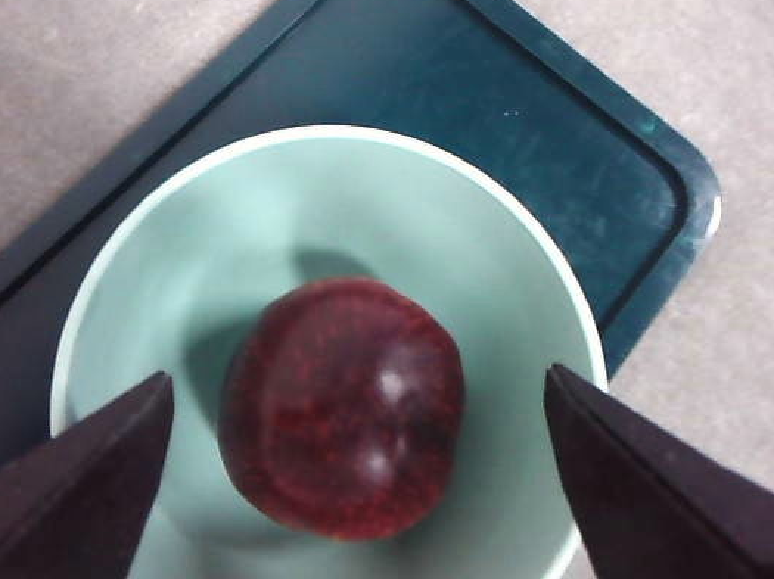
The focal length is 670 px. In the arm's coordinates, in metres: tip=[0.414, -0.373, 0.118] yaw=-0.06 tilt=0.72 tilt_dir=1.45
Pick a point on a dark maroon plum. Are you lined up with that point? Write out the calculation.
Dark maroon plum: pixel (344, 410)
Going straight down, the gripper lands at: (360, 403)
Gap right in the image ≈ -0.003 m
Gap up in the image ≈ -0.001 m
Image right, in the arm's axes = (cos(yaw), sin(yaw)) = (cos(-0.06), sin(-0.06)) = (0.998, -0.060)
Image up, in the arm's axes = (-sin(yaw), cos(yaw)) = (0.060, 0.998)
Move = gap right × image right + gap up × image up = -0.003 × (0.998, -0.060) + (-0.001) × (0.060, 0.998) = (-0.003, -0.001) m
New position = tip + move = (0.414, -0.373) + (-0.003, -0.001) = (0.411, -0.374) m
Distance to move = √((-0.003)² + (-0.001)²) = 0.003 m
Lined up (within 0.02 m)? 0.003 < 0.02, so yes
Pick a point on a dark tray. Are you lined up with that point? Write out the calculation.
Dark tray: pixel (499, 78)
Going straight down, the gripper lands at: (360, 403)
Gap right in the image ≈ 0.053 m
Gap up in the image ≈ 0.119 m
Image right, in the arm's axes = (cos(yaw), sin(yaw)) = (cos(-0.06), sin(-0.06)) = (0.998, -0.060)
Image up, in the arm's axes = (-sin(yaw), cos(yaw)) = (0.060, 0.998)
Move = gap right × image right + gap up × image up = 0.053 × (0.998, -0.060) + 0.119 × (0.060, 0.998) = (0.060, 0.116) m
New position = tip + move = (0.414, -0.373) + (0.060, 0.116) = (0.474, -0.257) m
Distance to move = √(0.060² + 0.116²) = 0.131 m
Lined up (within 0.02 m)? 0.131 ≥ 0.02, so no
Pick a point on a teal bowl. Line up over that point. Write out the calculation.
Teal bowl: pixel (176, 255)
Going straight down, the gripper lands at: (360, 403)
Gap right in the image ≈ -0.049 m
Gap up in the image ≈ 0.042 m
Image right, in the arm's axes = (cos(yaw), sin(yaw)) = (cos(-0.06), sin(-0.06)) = (0.998, -0.060)
Image up, in the arm's axes = (-sin(yaw), cos(yaw)) = (0.060, 0.998)
Move = gap right × image right + gap up × image up = -0.049 × (0.998, -0.060) + 0.042 × (0.060, 0.998) = (-0.046, 0.045) m
New position = tip + move = (0.414, -0.373) + (-0.046, 0.045) = (0.368, -0.328) m
Distance to move = √((-0.046)² + 0.045²) = 0.064 m
Lined up before moving (within 0.02 m)? 0.064 ≥ 0.02, so no
